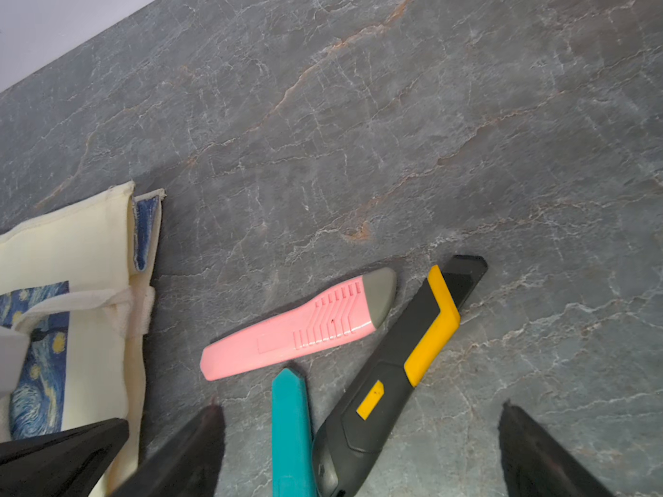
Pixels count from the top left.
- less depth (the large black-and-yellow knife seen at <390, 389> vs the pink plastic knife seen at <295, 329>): The large black-and-yellow knife.
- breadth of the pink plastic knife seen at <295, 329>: 2.9 centimeters.
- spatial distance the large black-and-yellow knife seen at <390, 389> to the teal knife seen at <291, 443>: 7.3 centimeters.
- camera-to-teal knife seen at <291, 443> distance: 19.7 centimeters.
